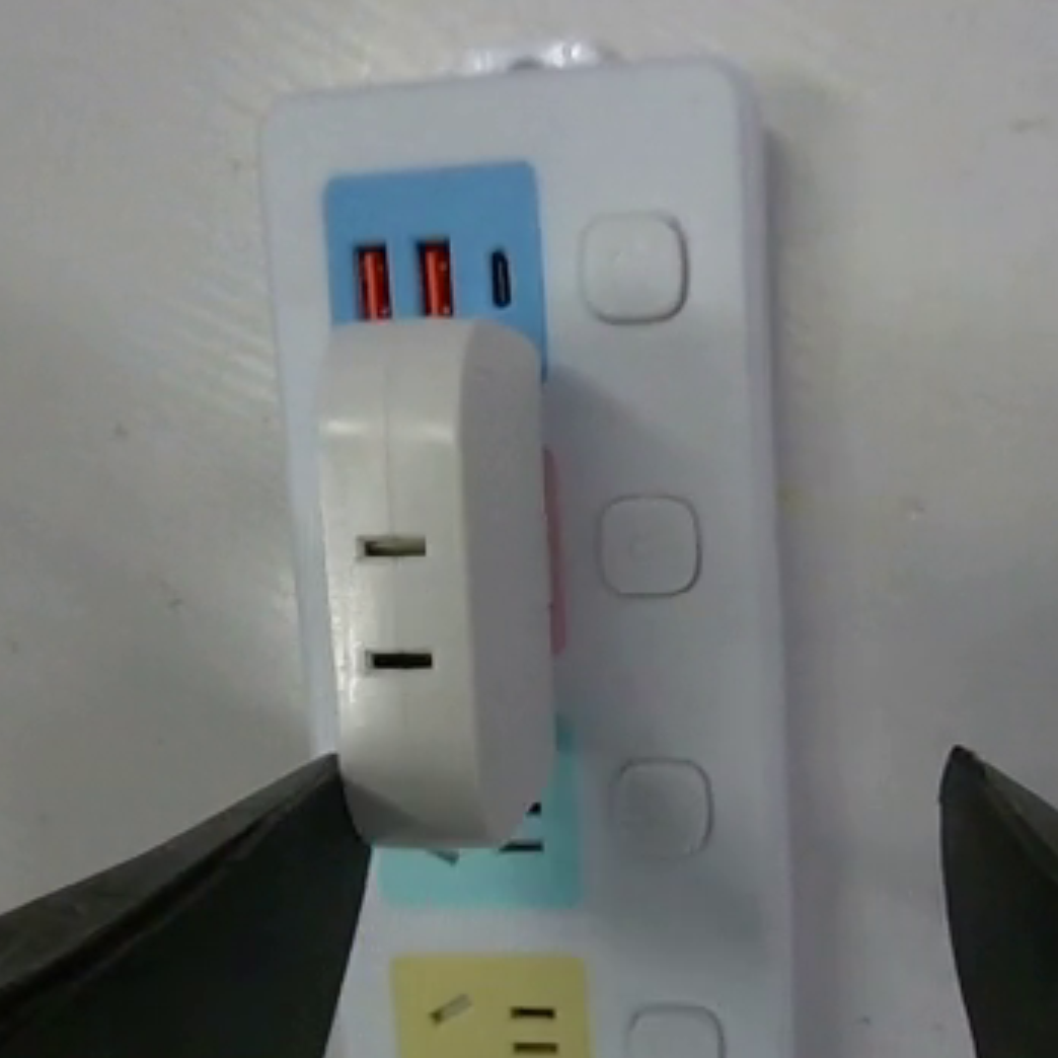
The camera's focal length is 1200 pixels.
The white charger at (430, 405) and the white plastic power strip at (570, 992) differ in depth, and the closer of them is the white charger.
In the real world, the longest dimension of the white charger at (430, 405) is about six centimetres.
